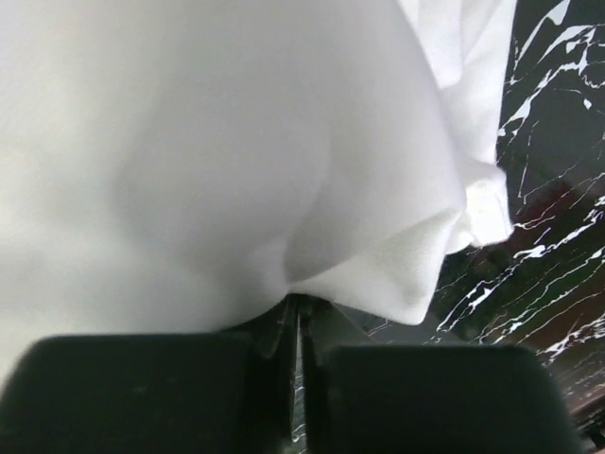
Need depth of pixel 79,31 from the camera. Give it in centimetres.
Around 7.8 cm.

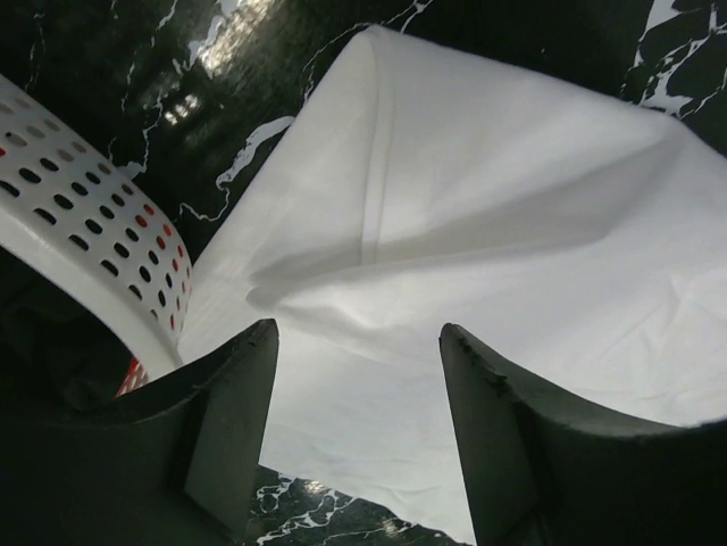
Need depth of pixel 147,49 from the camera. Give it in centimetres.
Around 16.7 cm.

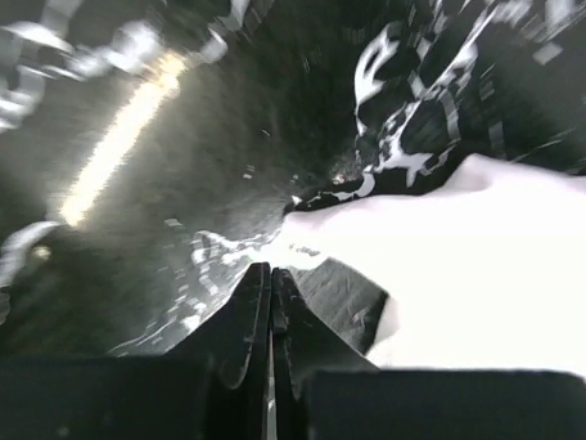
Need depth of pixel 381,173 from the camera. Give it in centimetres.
Around 20.5 cm.

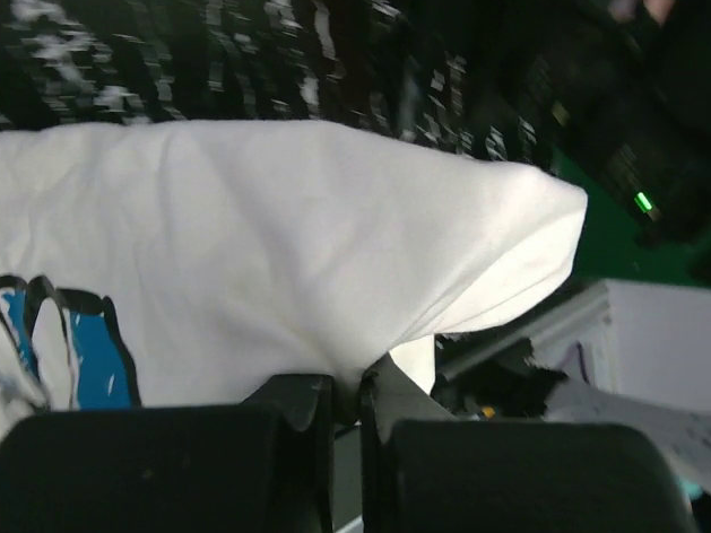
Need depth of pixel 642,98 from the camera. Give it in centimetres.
Around 17.6 cm.

